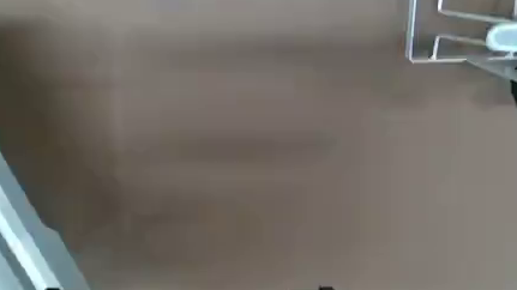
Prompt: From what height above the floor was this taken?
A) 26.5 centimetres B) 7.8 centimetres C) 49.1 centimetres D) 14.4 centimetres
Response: C

